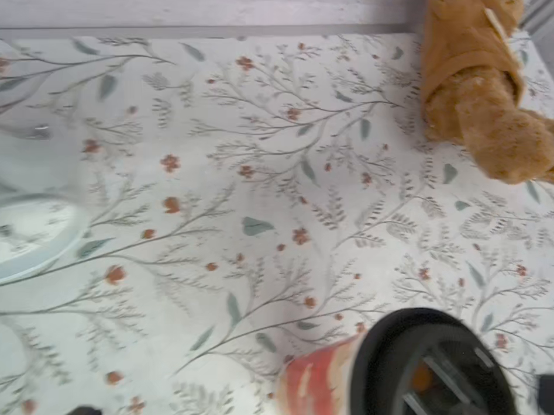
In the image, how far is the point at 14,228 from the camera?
26.1 cm

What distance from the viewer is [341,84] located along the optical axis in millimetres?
450

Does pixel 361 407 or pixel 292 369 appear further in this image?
pixel 292 369

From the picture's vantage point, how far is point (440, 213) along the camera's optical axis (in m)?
0.43

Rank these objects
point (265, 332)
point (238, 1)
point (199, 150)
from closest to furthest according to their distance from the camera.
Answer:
1. point (265, 332)
2. point (199, 150)
3. point (238, 1)

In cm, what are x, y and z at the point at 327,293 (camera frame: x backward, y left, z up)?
(-36.5, -4.6, -7.5)

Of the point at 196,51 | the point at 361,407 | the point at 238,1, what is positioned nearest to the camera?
the point at 361,407

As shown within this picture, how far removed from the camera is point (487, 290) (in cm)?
41.8

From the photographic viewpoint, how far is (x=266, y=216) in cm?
37.3

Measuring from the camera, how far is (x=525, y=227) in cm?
46.2

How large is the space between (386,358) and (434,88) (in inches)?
13.17

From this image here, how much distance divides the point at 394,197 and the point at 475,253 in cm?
10.9

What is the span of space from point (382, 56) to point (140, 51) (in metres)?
0.28

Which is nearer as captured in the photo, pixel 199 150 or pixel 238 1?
pixel 199 150

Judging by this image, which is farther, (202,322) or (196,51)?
(196,51)

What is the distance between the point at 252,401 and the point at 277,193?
6.85 inches

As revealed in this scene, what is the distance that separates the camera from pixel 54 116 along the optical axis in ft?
1.14

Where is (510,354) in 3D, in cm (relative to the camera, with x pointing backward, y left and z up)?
(-40.1, -24.0, -14.2)

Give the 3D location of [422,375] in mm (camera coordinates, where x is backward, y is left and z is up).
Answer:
(-175, -65, -70)

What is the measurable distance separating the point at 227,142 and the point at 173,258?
0.12m

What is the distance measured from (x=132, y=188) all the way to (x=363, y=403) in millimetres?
260

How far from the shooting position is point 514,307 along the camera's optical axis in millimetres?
420

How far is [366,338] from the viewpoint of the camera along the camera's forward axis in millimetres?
181
